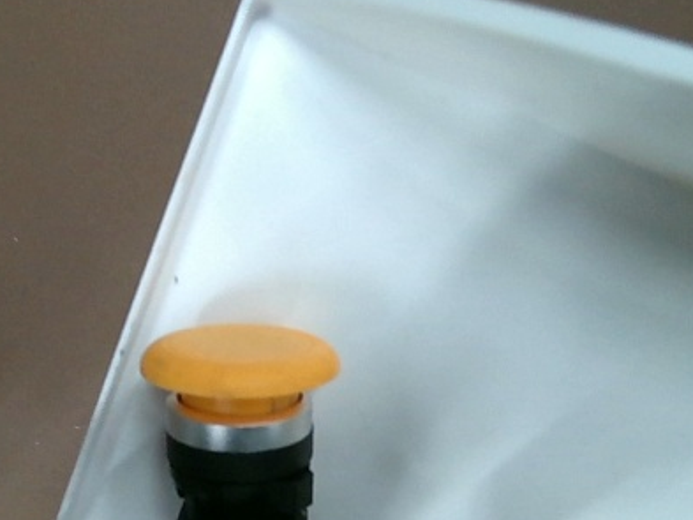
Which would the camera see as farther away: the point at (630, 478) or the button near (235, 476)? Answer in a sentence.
Of the point at (630, 478) and the button near (235, 476), the one sitting further away is the point at (630, 478).
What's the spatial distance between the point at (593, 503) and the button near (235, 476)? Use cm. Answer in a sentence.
The point at (593, 503) and the button near (235, 476) are 10.8 cm apart.
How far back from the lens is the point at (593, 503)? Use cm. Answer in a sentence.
In this image, the depth of the point at (593, 503) is roughly 18.7 cm.
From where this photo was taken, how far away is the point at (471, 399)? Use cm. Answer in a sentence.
Relative to the camera, the point at (471, 399) sits at a depth of 18.0 cm.
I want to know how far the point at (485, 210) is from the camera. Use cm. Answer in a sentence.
Judging by eye, the point at (485, 210) is 17.4 cm from the camera.
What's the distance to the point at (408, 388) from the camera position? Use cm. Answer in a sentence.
Relative to the camera, the point at (408, 388) sits at a depth of 17.6 cm.
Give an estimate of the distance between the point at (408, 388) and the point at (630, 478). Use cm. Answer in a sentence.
distance from the point at (408, 388) to the point at (630, 478) is roughly 6.7 cm
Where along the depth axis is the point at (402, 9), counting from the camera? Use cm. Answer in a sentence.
The point at (402, 9) lies at roughly 13.9 cm from the camera.
